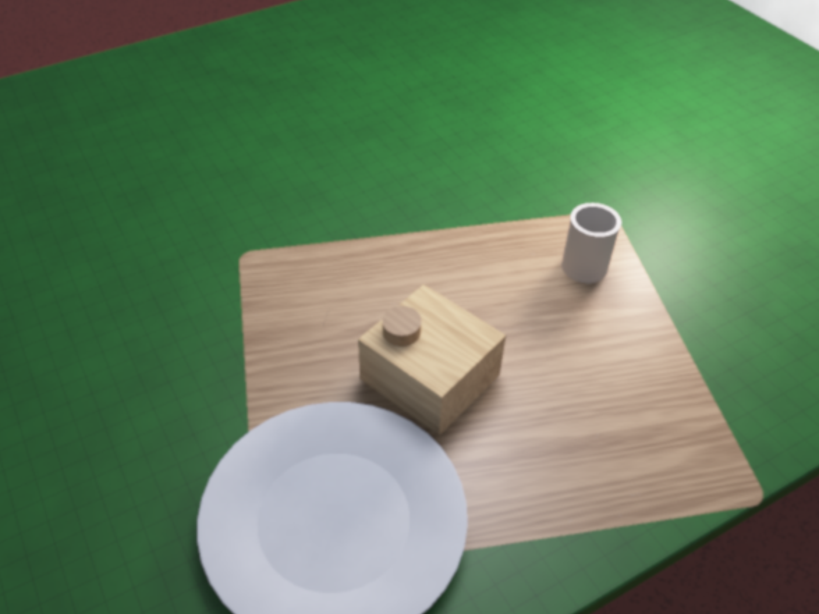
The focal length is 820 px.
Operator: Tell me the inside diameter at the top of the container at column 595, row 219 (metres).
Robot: 0.049 m
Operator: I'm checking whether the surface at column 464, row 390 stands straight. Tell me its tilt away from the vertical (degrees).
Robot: 0°
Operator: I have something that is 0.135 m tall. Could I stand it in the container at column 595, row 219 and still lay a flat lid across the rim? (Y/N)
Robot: N
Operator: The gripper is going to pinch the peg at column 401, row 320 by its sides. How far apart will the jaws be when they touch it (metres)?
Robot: 0.040 m
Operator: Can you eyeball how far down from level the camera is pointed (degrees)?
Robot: 47°
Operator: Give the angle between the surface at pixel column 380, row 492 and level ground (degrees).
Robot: 0°
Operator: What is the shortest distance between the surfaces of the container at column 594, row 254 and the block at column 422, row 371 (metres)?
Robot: 0.177 m
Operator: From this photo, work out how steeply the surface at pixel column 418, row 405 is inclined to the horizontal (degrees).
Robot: 90°
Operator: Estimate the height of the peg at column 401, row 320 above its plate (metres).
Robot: 0.018 m
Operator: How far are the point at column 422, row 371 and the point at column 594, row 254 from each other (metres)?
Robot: 0.278 m
